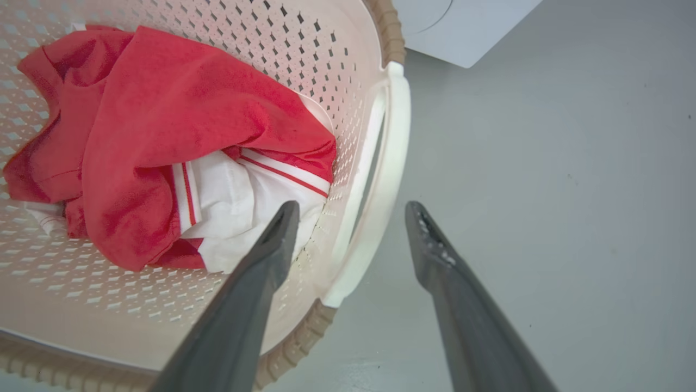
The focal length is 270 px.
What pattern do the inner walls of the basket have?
They are covered in rows of small holes, like a lattice.
Hey, which is nearer the camera, pixel (204, 170) or pixel (553, 195)?
pixel (204, 170)
If I'm looking through this camera, how far away is pixel (419, 99), in cm? Roughly is fine. Number only.
32
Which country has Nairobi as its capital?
Kenya
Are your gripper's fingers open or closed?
Open
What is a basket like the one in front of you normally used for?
It is normally used for holding or carrying laundry.
